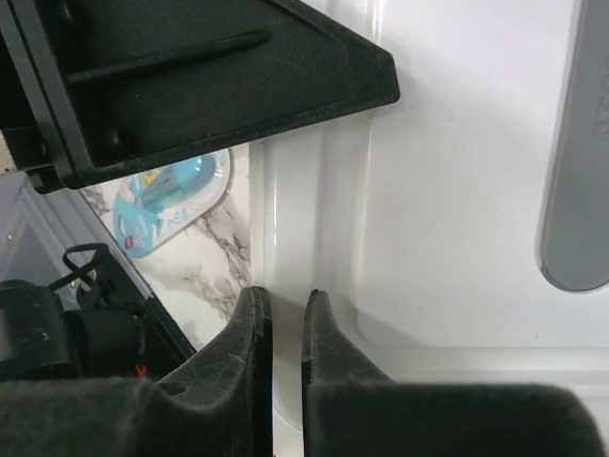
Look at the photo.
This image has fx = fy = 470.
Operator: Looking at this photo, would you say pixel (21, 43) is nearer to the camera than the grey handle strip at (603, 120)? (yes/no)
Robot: Yes.
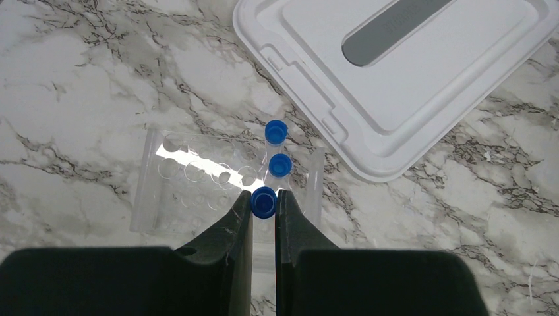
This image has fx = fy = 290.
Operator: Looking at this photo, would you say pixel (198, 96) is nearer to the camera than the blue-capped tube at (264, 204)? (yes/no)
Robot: No.
